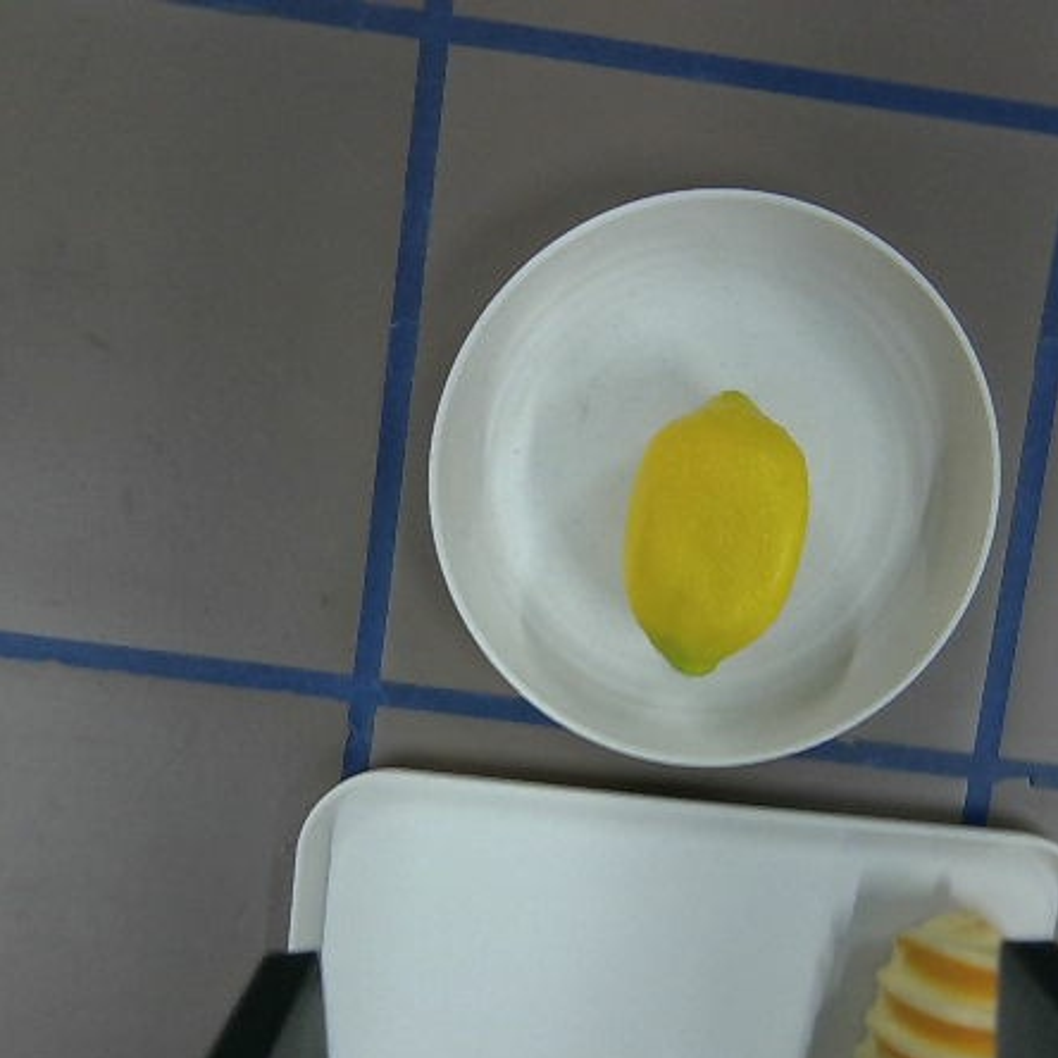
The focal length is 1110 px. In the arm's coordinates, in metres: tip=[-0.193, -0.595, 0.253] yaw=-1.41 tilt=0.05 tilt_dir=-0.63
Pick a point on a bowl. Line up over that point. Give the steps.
Bowl: at (687, 296)
Spot straight below the gripper: (585, 691)
Gap right in the picture: about 0.040 m
Gap up in the picture: about 0.141 m
Picture right, in the arm's axes = (cos(yaw), sin(yaw)) = (cos(-1.41), sin(-1.41)) = (0.160, -0.987)
Picture up, in the arm's axes = (-sin(yaw), cos(yaw)) = (0.987, 0.160)
Move = gap right * picture right + gap up * picture up = 0.040 * (0.160, -0.987) + 0.141 * (0.987, 0.160) = (0.146, -0.017) m
Target = tip + move = (-0.193, -0.595) + (0.146, -0.017) = (-0.047, -0.612) m
Distance to move = sqrt(0.146^2 + (-0.017)^2) = 0.147 m
Lined up already (within 0.02 m)? 0.147 >= 0.02, so no
